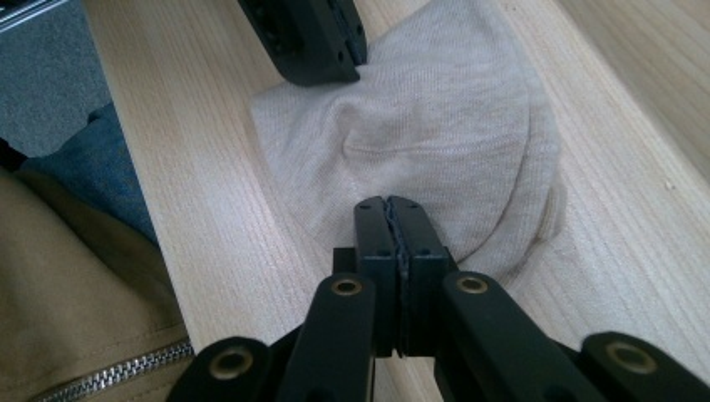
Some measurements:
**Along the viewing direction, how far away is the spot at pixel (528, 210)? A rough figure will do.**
9cm

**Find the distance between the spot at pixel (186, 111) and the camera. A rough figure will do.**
14cm

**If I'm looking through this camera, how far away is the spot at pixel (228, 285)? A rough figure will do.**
12cm

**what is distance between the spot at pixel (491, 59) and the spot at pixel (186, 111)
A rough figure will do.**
11cm

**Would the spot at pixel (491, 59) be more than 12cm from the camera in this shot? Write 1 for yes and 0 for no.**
0

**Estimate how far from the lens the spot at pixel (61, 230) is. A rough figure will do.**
17cm

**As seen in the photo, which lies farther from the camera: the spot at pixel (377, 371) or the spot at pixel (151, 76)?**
the spot at pixel (151, 76)

